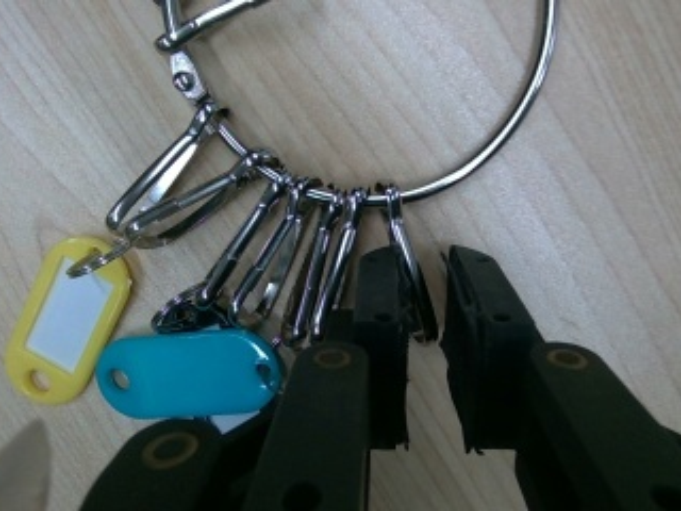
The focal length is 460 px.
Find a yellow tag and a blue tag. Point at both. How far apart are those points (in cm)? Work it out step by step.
Yellow tag: at (67, 320), depth ≈ 11.3 cm
Blue tag: at (190, 373), depth ≈ 11.0 cm
Gap across the image ≈ 3.4 cm
Depth gap = 11.3 - 11.0 = 0.3 cm
Total distance = sqrt(gap across the image^2 + depth gap^2) = sqrt(3.4^2 + 0.3^2) = 3.4 cm
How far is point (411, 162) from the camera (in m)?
0.108
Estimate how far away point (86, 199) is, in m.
0.111
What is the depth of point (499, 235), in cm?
11.0
